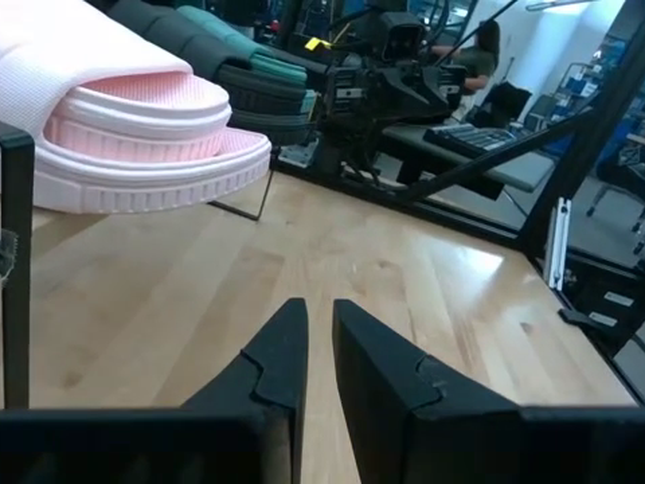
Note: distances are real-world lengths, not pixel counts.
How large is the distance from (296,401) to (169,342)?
0.909ft

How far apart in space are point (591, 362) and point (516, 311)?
0.092m

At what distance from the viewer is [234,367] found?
0.069m

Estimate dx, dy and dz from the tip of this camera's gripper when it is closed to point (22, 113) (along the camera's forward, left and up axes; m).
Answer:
(0.015, 0.092, 0.060)

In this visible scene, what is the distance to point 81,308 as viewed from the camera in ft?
1.016

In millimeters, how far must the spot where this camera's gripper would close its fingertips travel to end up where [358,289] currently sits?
365

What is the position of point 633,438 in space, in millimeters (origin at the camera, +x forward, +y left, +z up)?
(38, -26, -16)

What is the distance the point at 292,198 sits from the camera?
0.646 metres

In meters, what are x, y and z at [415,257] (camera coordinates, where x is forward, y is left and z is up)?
(0.597, -0.124, -0.021)

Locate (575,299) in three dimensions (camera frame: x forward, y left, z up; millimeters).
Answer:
(781, -432, -98)

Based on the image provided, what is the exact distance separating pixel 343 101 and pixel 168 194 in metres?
0.429

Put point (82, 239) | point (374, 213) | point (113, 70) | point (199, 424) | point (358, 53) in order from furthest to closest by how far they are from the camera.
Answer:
point (374, 213)
point (358, 53)
point (82, 239)
point (113, 70)
point (199, 424)

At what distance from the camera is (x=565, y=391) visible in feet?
1.399

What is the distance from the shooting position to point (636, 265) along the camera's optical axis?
83.5cm

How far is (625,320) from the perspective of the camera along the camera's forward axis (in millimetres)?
782

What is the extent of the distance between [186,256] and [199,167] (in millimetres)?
283

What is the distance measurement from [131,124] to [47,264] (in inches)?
10.50

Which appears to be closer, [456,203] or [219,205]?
[219,205]

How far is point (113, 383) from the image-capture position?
0.264m

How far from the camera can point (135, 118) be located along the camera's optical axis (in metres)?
0.139

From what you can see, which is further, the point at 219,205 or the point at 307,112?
the point at 219,205

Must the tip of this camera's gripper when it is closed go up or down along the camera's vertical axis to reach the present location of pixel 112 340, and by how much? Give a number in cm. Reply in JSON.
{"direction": "down", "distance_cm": 5.0}

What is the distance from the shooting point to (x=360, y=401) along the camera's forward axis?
8.3cm

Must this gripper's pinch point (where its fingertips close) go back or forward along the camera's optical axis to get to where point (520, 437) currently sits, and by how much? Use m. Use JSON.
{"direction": "back", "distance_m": 0.071}

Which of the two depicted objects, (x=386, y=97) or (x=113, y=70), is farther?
(x=386, y=97)

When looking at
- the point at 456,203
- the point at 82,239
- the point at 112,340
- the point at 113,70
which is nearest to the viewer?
the point at 113,70

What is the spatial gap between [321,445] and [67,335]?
0.614 feet
